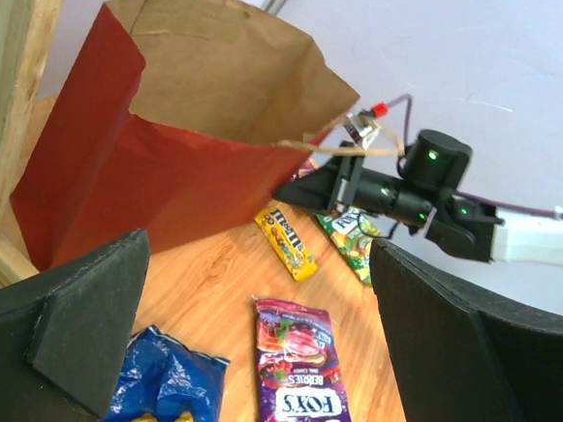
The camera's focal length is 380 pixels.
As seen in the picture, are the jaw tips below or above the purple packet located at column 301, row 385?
above
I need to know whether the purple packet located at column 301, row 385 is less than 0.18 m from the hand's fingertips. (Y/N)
N
